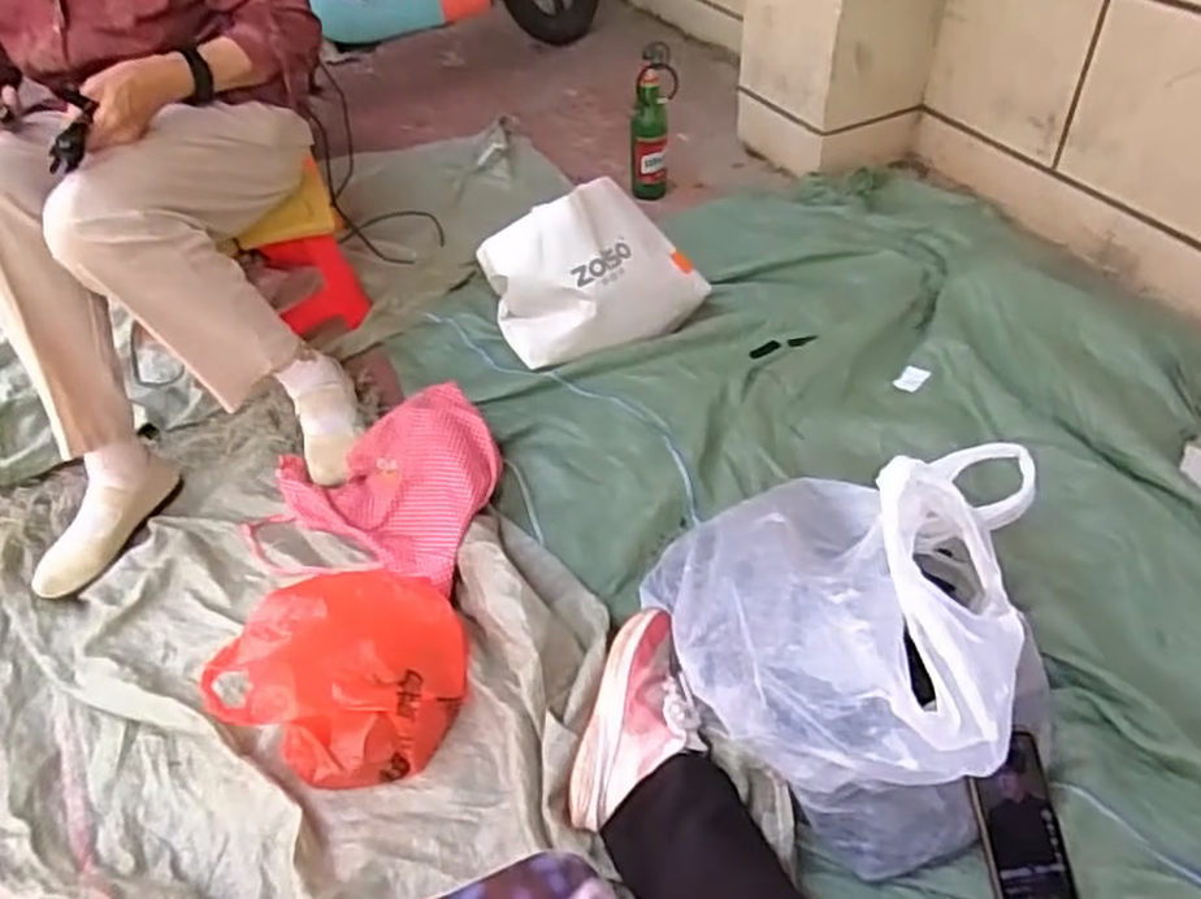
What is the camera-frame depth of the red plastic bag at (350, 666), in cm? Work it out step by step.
Edge pixels: (199, 680), (466, 678)
Real span parallel to the image plane ≈ 28.4 cm
Span in the image = sqrt((466 - 199)^2 + (680 - 678)^2) = 267 px
Focal length ≈ 890 px
Distance = focal length * real span / span in the image = 890 * 28.4 / 267 = 94.7 cm
